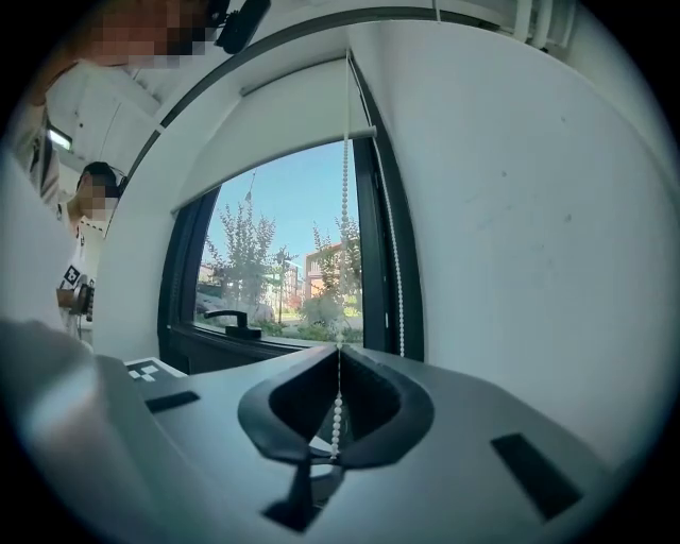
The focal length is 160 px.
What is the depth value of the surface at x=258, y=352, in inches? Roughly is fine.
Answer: 11 inches
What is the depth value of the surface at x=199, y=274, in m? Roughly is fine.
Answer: 0.45 metres
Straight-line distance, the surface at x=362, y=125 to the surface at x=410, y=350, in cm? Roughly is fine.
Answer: 43 centimetres
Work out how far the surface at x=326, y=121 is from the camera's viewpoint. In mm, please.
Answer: 308 millimetres
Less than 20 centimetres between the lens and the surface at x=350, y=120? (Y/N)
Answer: N
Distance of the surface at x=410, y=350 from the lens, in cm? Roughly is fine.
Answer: 19 centimetres
